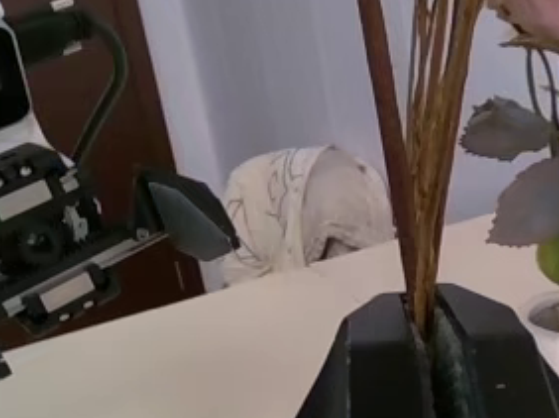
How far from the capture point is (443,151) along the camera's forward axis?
94 millimetres

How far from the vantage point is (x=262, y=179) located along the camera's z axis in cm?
133.3

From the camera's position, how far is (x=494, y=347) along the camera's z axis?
0.074 m

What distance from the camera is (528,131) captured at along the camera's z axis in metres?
0.204

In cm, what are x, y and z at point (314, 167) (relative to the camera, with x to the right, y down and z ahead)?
(5.6, -6.5, 125.8)

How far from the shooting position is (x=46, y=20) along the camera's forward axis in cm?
29.1

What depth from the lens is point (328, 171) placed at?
125.4 cm

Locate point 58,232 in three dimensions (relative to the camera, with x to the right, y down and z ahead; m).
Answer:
(-0.077, 0.009, 0.283)

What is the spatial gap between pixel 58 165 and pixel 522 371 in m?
0.234

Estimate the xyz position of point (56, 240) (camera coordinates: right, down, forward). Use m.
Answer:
(-0.078, 0.011, 0.283)

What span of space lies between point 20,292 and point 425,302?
21.2 cm

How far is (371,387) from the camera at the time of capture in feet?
0.229

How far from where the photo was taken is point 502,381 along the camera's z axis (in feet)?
0.226

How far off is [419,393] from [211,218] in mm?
181

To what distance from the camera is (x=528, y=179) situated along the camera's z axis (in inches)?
8.20

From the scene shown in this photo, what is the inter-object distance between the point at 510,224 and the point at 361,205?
1.038 m
